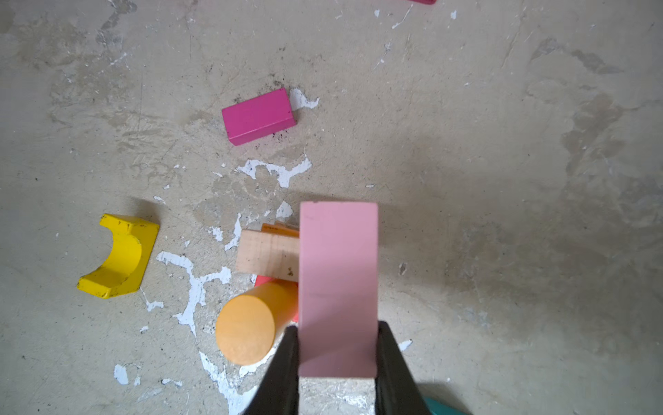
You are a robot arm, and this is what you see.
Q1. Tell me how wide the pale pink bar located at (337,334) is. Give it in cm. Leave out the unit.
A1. 2.8

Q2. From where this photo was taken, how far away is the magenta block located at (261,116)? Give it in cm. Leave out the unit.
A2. 20.4

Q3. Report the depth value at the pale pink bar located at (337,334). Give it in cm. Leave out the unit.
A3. 8.4

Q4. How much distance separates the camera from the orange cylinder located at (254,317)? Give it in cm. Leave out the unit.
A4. 11.0

